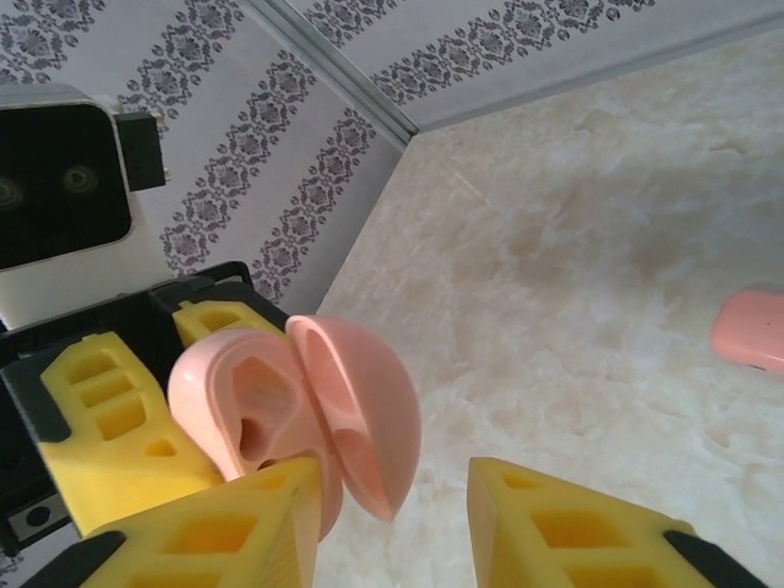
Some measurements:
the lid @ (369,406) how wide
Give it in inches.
A gripper closing on the lid @ (369,406) needs an opening of about 0.7 in.
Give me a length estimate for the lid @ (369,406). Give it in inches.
The real-world length of the lid @ (369,406) comes to approximately 1.6 in.
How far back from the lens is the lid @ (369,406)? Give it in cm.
The lid @ (369,406) is at a depth of 9.1 cm.
